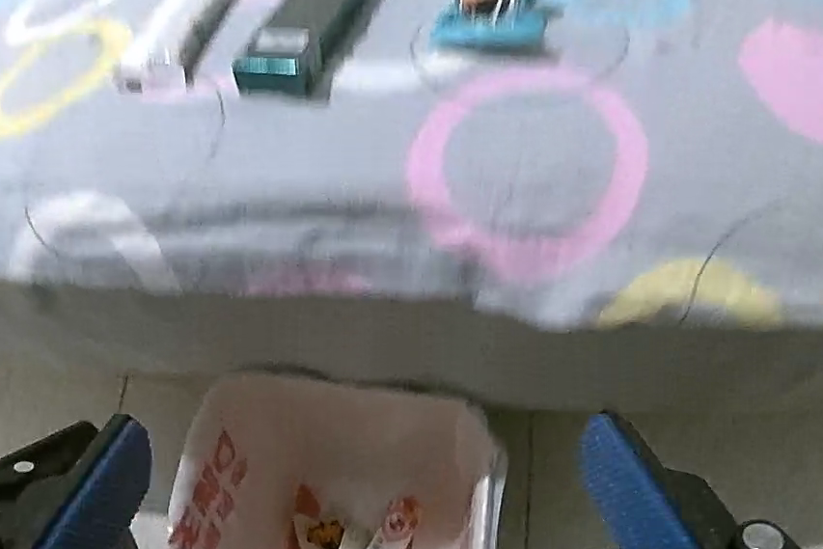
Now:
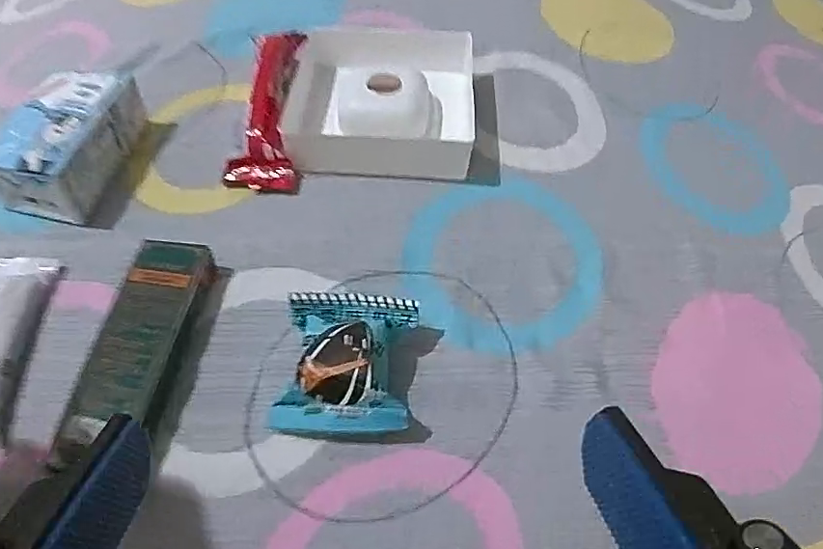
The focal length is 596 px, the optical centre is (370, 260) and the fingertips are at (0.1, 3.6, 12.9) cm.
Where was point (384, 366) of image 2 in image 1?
[523, 2]
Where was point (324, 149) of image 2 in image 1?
out of view
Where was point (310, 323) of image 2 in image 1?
out of view
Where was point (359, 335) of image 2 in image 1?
out of view
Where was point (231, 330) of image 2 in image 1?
[395, 3]
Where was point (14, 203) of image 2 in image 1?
out of view
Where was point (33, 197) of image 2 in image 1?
out of view
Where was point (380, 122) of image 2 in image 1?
out of view
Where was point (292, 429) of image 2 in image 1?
[451, 41]
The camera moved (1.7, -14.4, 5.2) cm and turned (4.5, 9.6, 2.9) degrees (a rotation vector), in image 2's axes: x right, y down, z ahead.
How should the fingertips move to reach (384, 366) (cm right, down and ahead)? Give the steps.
Same point in image 1: (523, 2)
Lens distortion: too large to triangulate
Estimated depth ~ 22.3 cm
Right of the camera = (x - centre x) * depth / focal length = (384 - 370) * 22.3 / 596 = 0.5 cm
Down from the camera = (y - centre y) * depth / focal length = (366 - 260) * 22.3 / 596 = 4.0 cm
From the fingertips = (right, down, depth) - fingertips = (0.5, 4.0, 22.3) - (0.1, 3.6, 12.9) = (0.4, 0.4, 9.4) cm
Between the fingers? no
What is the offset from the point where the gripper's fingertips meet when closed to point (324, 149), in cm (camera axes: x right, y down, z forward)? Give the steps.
Same point in image 1: out of view, so can't triangulate
Estimated depth ~ 29.8 cm
Right of the camera = (x - centre x) * depth / focal length = (324 - 370) * 29.8 / 596 = -2.3 cm
Down from the camera = (y - centre y) * depth / focal length = (149 - 260) * 29.8 / 596 = -5.6 cm
From the fingertips = (right, down, depth) - fingertips = (-2.3, -5.6, 29.8) - (0.1, 3.6, 12.9) = (-2.4, -9.2, 16.9) cm
Between the fingers? no
